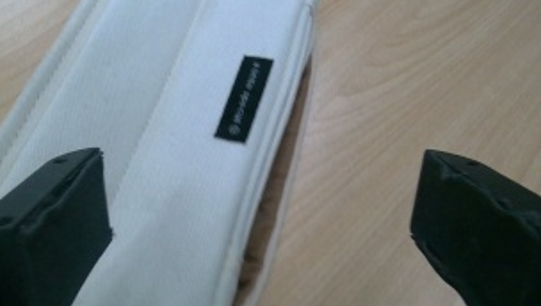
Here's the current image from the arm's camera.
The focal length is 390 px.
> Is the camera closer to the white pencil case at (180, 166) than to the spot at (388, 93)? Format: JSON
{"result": true}
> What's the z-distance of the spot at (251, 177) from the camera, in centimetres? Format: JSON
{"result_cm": 17.6}
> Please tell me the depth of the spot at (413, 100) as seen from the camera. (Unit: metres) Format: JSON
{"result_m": 0.224}
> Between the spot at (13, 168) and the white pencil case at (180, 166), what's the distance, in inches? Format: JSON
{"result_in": 2.8}
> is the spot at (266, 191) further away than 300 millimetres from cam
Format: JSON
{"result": false}
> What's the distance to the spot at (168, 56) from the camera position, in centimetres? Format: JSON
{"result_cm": 19.6}
